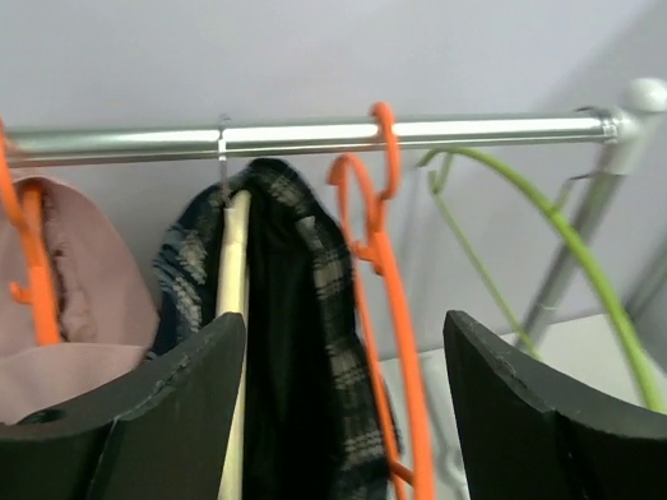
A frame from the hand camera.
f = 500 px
How far is pixel column 626, row 433 from me, looking through this camera, in centimeters? Roughly is fine. Tell me briefly. Maybe 6 cm.
What's the spatial distance between pixel column 315, row 188 and pixel column 121, row 278, in centimeters? Roughly is fine. Tell me briefly. Close to 26 cm.
Am I right that pixel column 434, row 79 is closer to the camera than pixel column 637, row 285, or not? yes
How far from the camera would you say pixel column 605, row 56 is, in centimeters? Roughly is fine. Tell me briefly. Approximately 57 cm.
Seen from the camera, which is farther off, pixel column 315, row 188 or pixel column 121, row 278? Answer in a sentence. Pixel column 315, row 188 is more distant.
Quick one: depth of pixel column 376, row 52, in centimeters? Roughly is fine. Tell me briefly. Approximately 49 cm.
